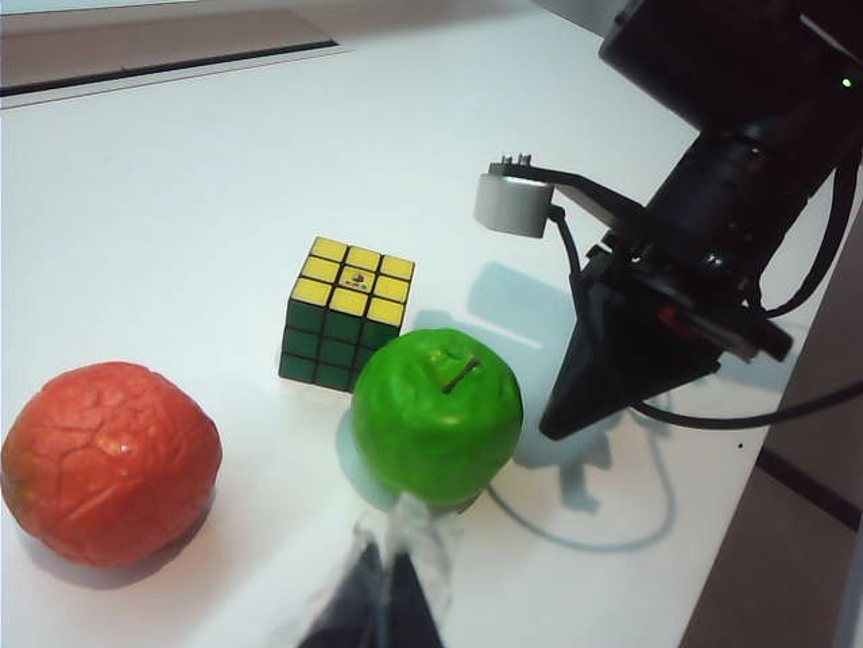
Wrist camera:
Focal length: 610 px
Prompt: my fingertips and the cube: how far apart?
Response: 8.7 in.

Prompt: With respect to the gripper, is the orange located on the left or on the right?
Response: Left.

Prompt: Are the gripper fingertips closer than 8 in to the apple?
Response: Yes.

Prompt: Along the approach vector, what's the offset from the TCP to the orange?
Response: 3.7 in.

